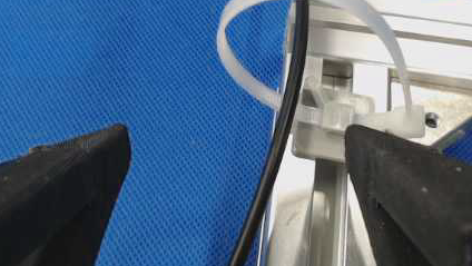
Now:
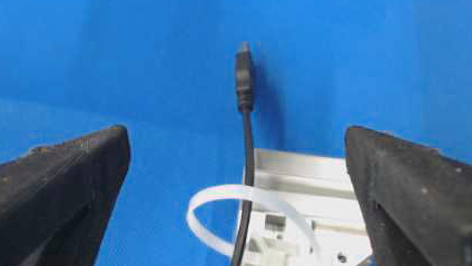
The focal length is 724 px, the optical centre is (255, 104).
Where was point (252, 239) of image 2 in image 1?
[306, 90]
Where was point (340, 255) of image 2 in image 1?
[428, 117]
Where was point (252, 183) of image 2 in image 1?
[305, 14]
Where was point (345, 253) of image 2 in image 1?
[435, 115]
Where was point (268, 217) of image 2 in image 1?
[327, 63]
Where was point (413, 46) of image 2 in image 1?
out of view
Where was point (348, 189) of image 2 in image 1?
[440, 28]
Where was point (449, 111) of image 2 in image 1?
out of view
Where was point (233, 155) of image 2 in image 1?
out of view
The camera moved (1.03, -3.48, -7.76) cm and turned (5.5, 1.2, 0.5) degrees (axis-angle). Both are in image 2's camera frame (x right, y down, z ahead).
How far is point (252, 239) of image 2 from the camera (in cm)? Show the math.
Same point in image 1: (306, 90)
Lens distortion: small
With the camera's turn undone = (306, 90) rotated by (-5.5, -1.2, -0.5) degrees = (291, 159)
Parallax in y = 159 − 239 = -80 px
Pixels from centre = 159 − 104 = 55 px
Depth = (focal length × move down − pixels from centre × move ahead) ÷ parallax = (724 × (-3.48) − 55 × (-7.76)) ÷ (-80) = (-2519.52 − (-426.8)) ÷ (-80) = -2092.72 ÷ (-80) = 26.2 cm
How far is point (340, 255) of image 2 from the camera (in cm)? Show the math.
Same point in image 1: (428, 117)
Lens distortion: small
With the camera's turn undone = (428, 117) rotated by (-5.5, -1.2, -0.5) degrees = (413, 185)
Parallax in x = 413 − 340 = 73 px
Pixels from centre = 413 − 255 = 158 px
Depth = (focal length × move right − pixels from centre × move ahead) ÷ parallax = (724 × 1.03 − 158 × (-7.76)) ÷ 73 = (745.72 − (-1226.08)) ÷ 73 = 1971.8 ÷ 73 = 27.0 cm
